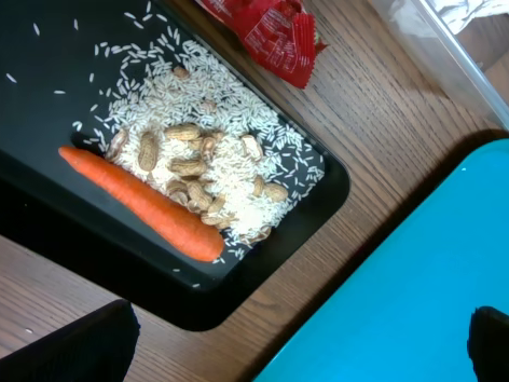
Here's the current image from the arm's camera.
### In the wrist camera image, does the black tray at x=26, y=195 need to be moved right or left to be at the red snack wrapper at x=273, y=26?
Right.

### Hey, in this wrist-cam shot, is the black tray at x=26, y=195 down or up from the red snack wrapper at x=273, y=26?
Down.

